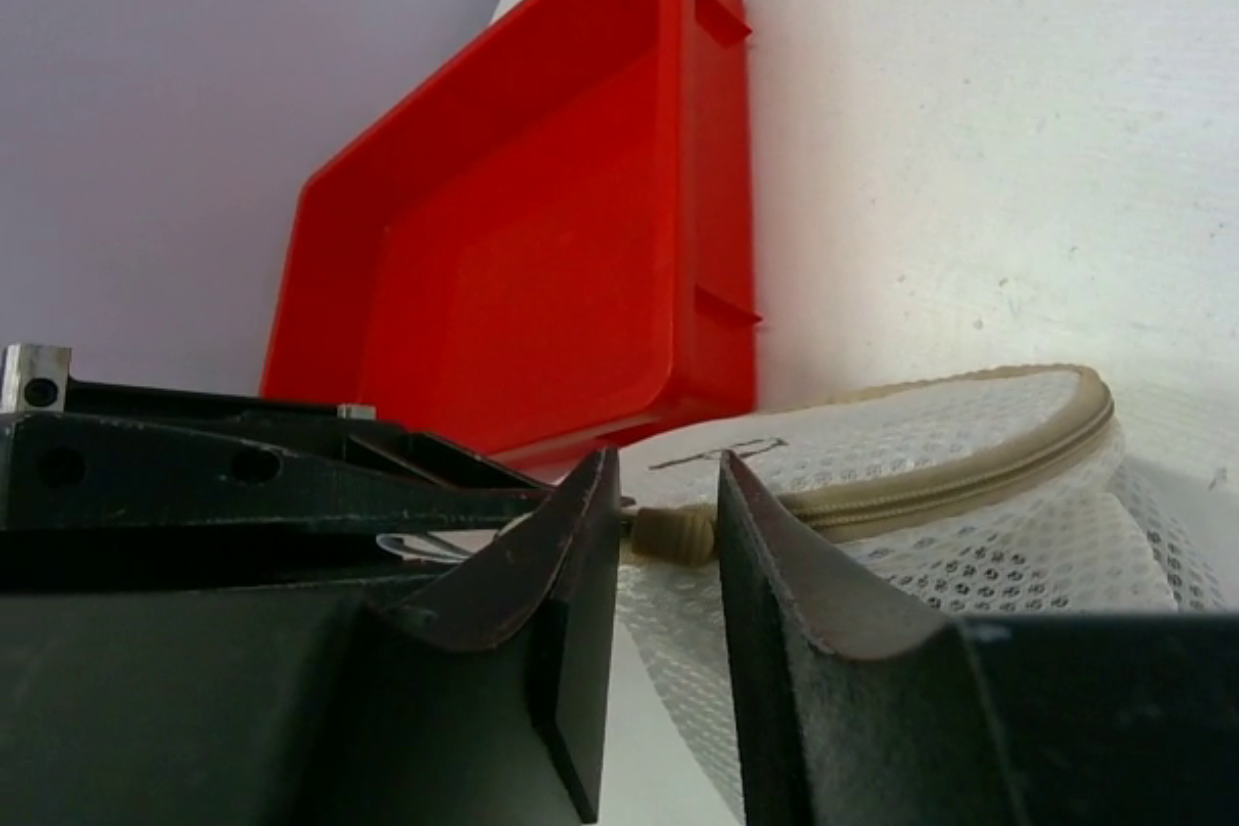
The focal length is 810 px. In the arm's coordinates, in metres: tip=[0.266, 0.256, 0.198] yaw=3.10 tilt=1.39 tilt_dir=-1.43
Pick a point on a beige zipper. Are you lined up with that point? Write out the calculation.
Beige zipper: pixel (847, 512)
Going straight down, the gripper lands at: (1046, 571)
Gap right in the image ≈ 0.019 m (measured in the arm's xy plane; from this camera angle, the point appears left of the landing spot)
Gap up in the image ≈ -0.010 m (measured in the arm's xy plane; from this camera angle, the point appears above the landing spot)
Image right, in the arm's axes = (cos(yaw), sin(yaw)) = (cos(3.10), sin(3.10)) = (-0.999, 0.042)
Image up, in the arm's axes = (-sin(yaw), cos(yaw)) = (-0.042, -0.999)
Move = gap right × image right + gap up × image up = 0.019 × (-0.999, 0.042) + (-0.010) × (-0.042, -0.999) = (-0.019, 0.011) m
New position = tip + move = (0.266, 0.256) + (-0.019, 0.011) = (0.247, 0.267) m
Length of the move = √((-0.019)² + 0.011²) = 0.022 m
Lined up (within 0.02 m)? 0.022 ≥ 0.02, so no
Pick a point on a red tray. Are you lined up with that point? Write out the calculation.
Red tray: pixel (520, 277)
Going straight down, the gripper lands at: (1046, 571)
Gap right in the image ≈ -0.303 m
Gap up in the image ≈ 0.228 m
Image right, in the arm's axes = (cos(yaw), sin(yaw)) = (cos(3.10), sin(3.10)) = (-0.999, 0.042)
Image up, in the arm's axes = (-sin(yaw), cos(yaw)) = (-0.042, -0.999)
Move = gap right × image right + gap up × image up = -0.303 × (-0.999, 0.042) + 0.228 × (-0.042, -0.999) = (0.293, -0.240) m
New position = tip + move = (0.266, 0.256) + (0.293, -0.240) = (0.559, 0.016) m
Length of the move = √(0.293² + (-0.240)²) = 0.379 m
Lined up (within 0.02 m)? 0.379 ≥ 0.02, so no
